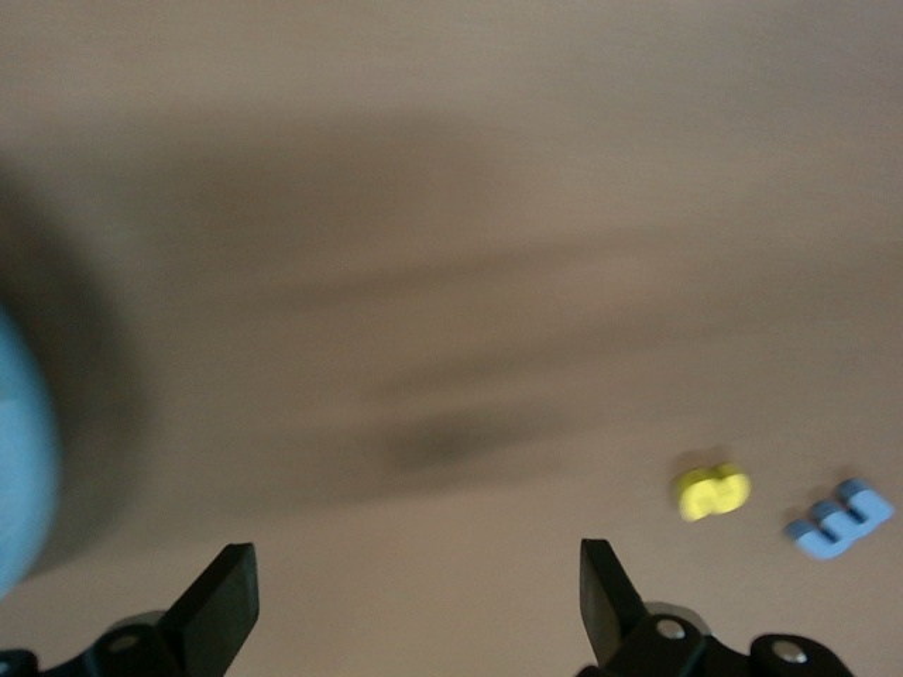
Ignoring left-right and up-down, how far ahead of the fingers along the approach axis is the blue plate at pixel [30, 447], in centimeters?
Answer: 1.1
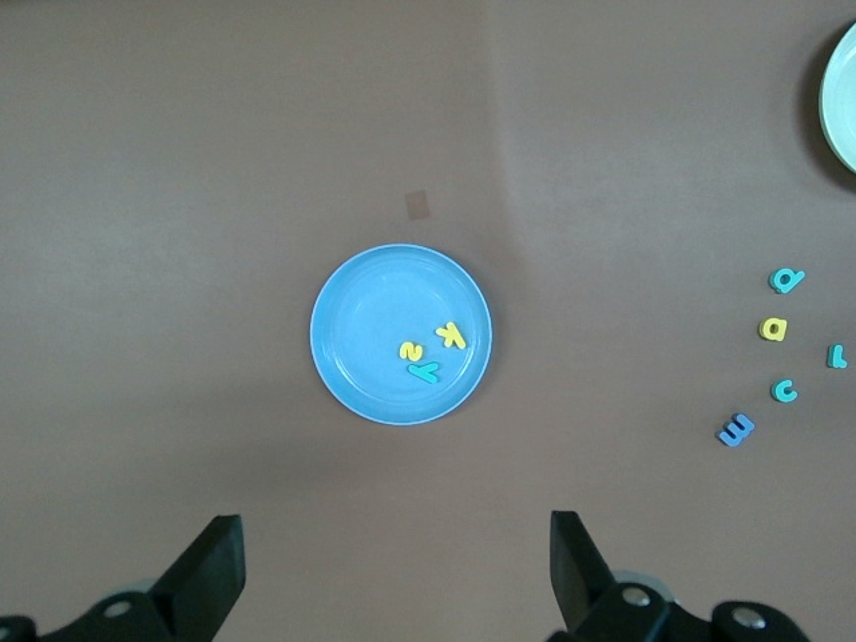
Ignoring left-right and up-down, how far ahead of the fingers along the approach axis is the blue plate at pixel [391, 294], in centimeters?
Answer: 41.8
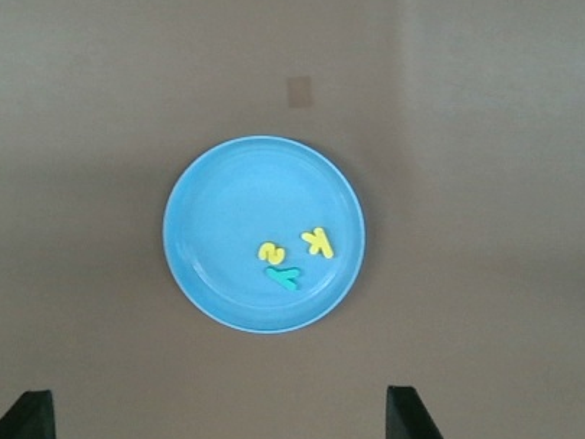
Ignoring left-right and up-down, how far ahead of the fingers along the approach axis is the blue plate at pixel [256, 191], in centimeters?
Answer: 39.8
